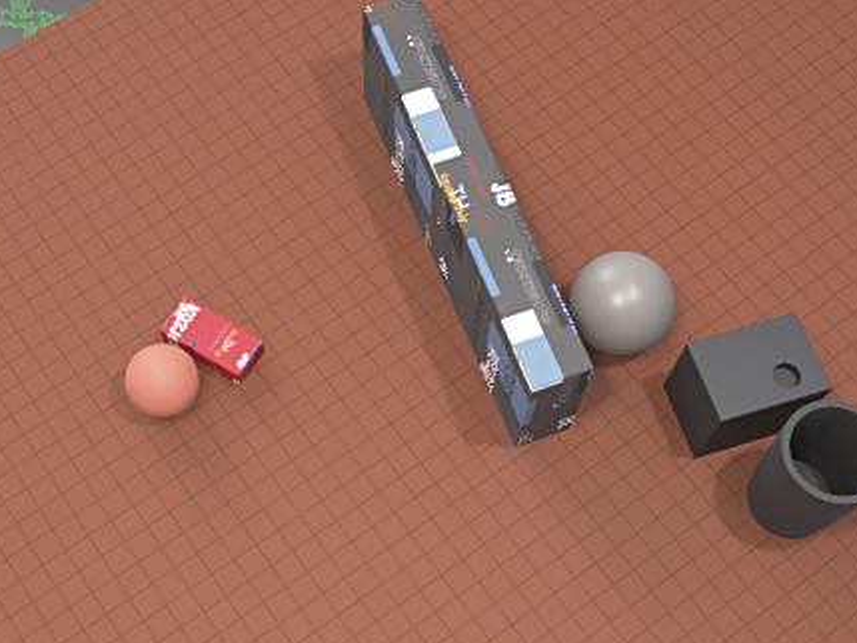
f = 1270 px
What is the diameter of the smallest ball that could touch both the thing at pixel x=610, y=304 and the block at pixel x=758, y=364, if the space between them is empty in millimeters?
16
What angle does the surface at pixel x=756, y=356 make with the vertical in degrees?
90
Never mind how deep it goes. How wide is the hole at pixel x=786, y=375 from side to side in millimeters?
14
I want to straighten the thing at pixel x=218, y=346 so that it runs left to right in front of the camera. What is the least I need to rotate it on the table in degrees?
31
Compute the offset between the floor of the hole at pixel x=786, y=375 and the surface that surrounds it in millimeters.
7
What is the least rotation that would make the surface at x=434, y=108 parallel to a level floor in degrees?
0
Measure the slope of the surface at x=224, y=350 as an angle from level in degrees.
1
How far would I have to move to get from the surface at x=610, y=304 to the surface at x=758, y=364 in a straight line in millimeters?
80
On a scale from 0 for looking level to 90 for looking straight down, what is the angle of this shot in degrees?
65
